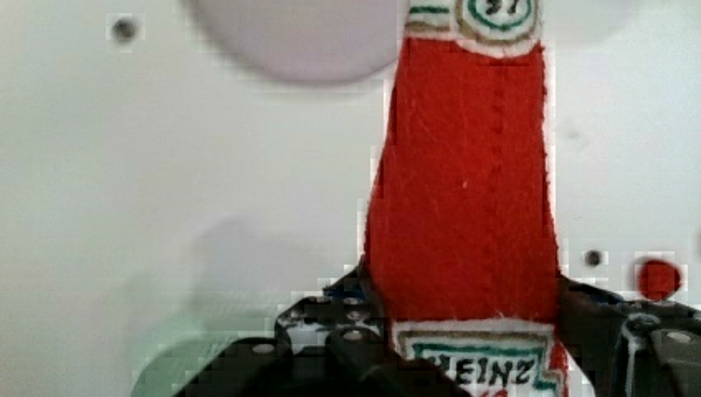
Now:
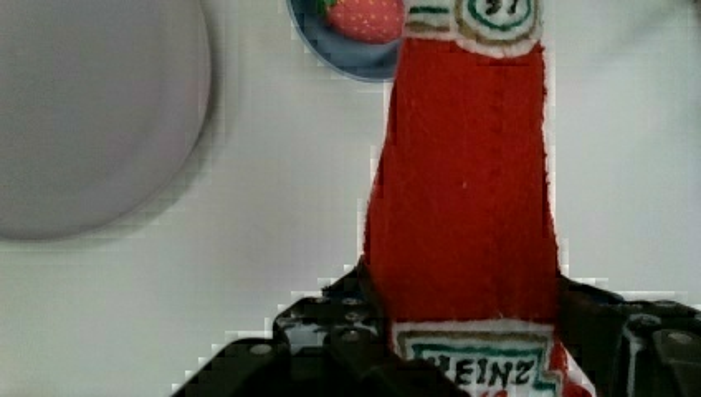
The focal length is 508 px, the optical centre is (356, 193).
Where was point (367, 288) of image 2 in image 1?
on the gripper
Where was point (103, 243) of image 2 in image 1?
out of view
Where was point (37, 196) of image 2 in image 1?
out of view
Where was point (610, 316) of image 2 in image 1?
on the gripper
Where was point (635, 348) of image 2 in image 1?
on the gripper
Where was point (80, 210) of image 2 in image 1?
out of view
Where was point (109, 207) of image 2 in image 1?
out of view
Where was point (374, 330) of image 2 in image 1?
on the gripper
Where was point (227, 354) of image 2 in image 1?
on the gripper
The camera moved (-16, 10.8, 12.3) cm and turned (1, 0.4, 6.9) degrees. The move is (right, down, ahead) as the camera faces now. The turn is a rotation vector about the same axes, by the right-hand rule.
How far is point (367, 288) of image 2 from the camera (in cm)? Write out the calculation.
Match in image 1: it moves with the camera, so can't triangulate
Depth ≈ 13.9 cm
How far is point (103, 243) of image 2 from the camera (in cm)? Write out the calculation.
Match in image 1: out of view, so can't triangulate
Depth ≈ 32.7 cm
